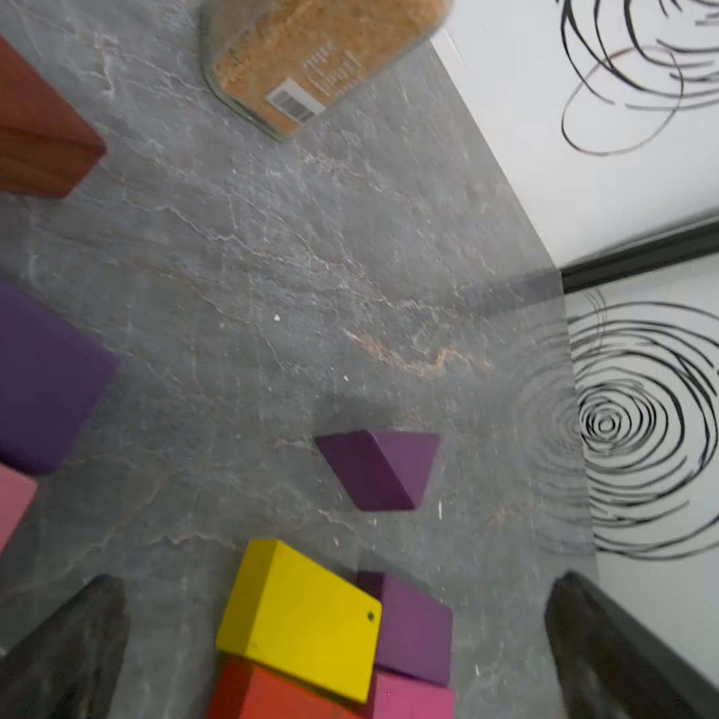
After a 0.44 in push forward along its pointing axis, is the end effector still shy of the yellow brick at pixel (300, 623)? yes
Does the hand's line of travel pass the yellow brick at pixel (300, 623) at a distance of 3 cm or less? no
